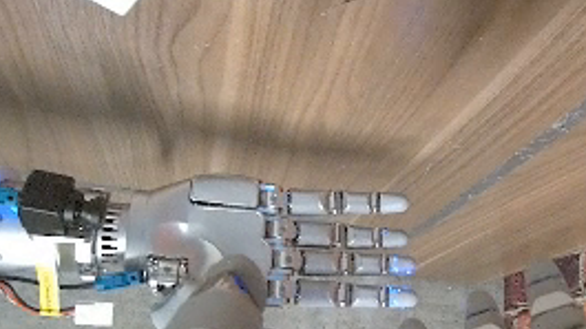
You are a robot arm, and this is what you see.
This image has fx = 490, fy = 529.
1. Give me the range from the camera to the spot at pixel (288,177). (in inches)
20.9 in
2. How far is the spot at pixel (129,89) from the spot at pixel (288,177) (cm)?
17.4 cm
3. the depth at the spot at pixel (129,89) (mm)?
415 mm
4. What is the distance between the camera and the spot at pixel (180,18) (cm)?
33.4 cm
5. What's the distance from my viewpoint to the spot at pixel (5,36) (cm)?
37.9 cm
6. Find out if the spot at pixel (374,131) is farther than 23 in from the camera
no
